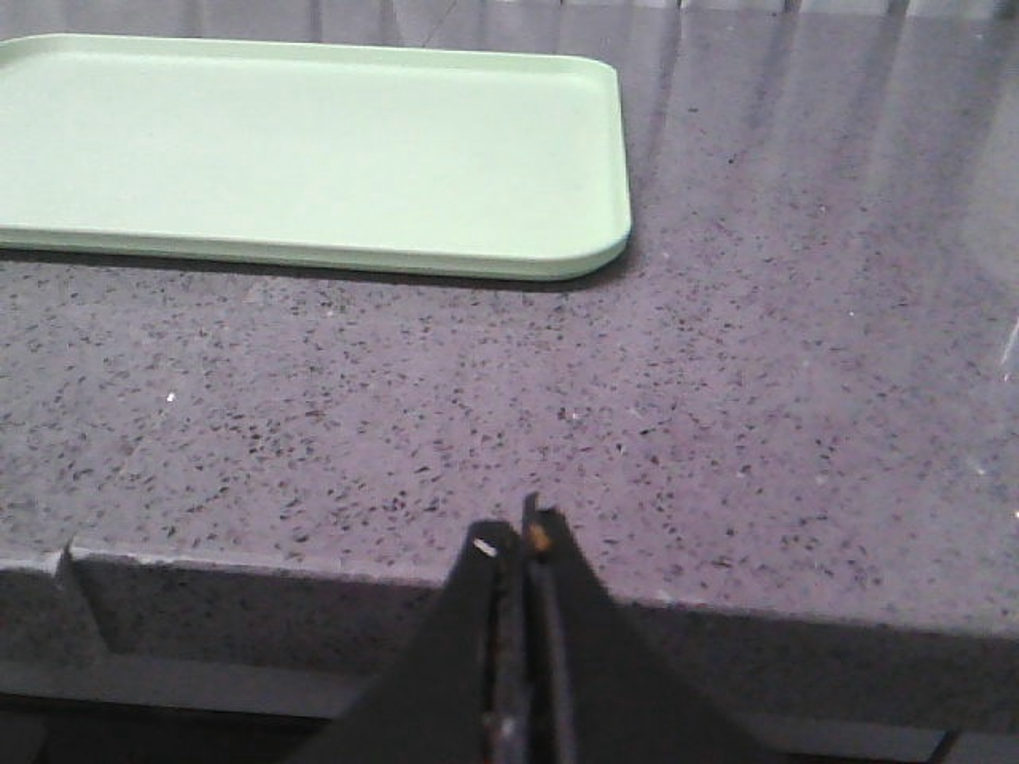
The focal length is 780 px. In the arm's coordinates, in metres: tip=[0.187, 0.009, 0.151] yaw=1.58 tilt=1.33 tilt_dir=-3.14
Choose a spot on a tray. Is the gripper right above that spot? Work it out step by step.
Tray: pixel (451, 163)
Going straight down, the gripper lands at: (526, 758)
Error right in the picture ≈ -0.027 m
Error up in the picture ≈ 0.282 m
Picture right, in the arm's axes = (cos(yaw), sin(yaw)) = (cos(1.58), sin(1.58)) = (-0.009, 1.000)
Picture up, in the arm's axes = (-sin(yaw), cos(yaw)) = (-1.000, -0.009)
Move = error right * picture right + error up * picture up = -0.027 * (-0.009, 1.000) + 0.282 * (-1.000, -0.009) = (-0.282, -0.030) m
Goal = tip + move = (0.187, 0.009) + (-0.282, -0.030) = (-0.095, -0.021) m
Distance to move = sqrt((-0.282)^2 + (-0.030)^2) = 0.284 m
Lined up (within 0.02 m)? 0.284 >= 0.02, so no
